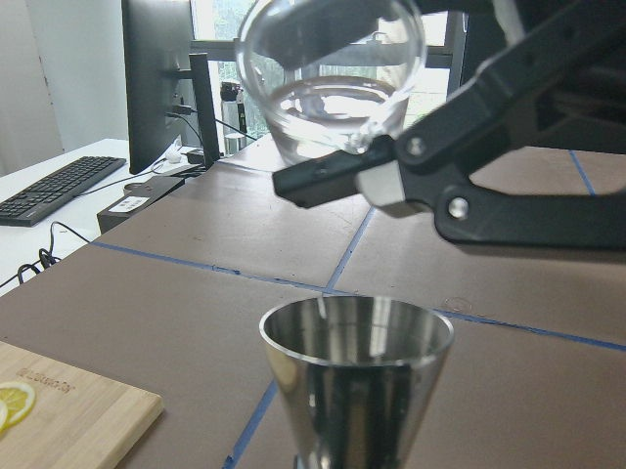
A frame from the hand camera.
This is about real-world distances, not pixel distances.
Between the point at <27, 364> and the point at <205, 435>, the distance is twenty-one centimetres.
Looking through the camera, the point at <211, 160> is about one hundred sixteen centimetres away.
From the point at <174, 284> to the point at <314, 117> it is fifty-two centimetres.
The point at <211, 160> and the point at <30, 368> are seventy-eight centimetres apart.
Comparing the point at <94, 298> and the point at <27, 364>, the smaller distance from the camera belongs to the point at <27, 364>.
